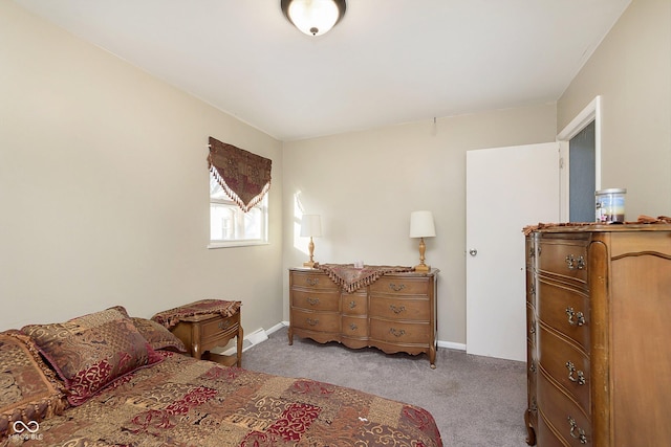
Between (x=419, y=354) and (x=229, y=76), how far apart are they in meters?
3.23

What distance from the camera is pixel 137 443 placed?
3.25ft

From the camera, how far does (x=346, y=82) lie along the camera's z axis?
252cm

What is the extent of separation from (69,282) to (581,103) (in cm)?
392

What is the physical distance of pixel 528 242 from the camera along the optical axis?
1.75m

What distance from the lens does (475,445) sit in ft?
5.81

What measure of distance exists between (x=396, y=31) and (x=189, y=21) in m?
1.30

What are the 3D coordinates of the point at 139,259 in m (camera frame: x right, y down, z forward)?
(-1.54, 0.28, 2.29)

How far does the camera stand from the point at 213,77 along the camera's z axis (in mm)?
2457

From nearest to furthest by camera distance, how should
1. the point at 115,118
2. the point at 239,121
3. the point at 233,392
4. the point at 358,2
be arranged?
the point at 233,392
the point at 358,2
the point at 115,118
the point at 239,121

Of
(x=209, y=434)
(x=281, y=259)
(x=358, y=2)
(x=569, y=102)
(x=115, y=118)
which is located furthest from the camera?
(x=281, y=259)

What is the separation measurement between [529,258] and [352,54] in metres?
1.81

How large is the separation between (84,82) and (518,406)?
12.5ft

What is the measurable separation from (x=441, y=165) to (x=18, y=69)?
3.49 m

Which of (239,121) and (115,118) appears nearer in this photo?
(115,118)

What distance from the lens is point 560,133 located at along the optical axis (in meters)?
2.79

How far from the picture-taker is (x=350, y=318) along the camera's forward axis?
316cm

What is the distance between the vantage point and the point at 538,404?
61.6 inches

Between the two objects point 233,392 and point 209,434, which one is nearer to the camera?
point 209,434

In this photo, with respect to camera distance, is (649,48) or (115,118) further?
(115,118)

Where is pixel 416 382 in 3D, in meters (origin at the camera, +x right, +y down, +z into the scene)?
(0.71, 1.39, 2.53)

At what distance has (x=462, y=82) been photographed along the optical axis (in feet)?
8.29

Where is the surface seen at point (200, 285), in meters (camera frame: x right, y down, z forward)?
(-1.31, 0.60, 2.82)
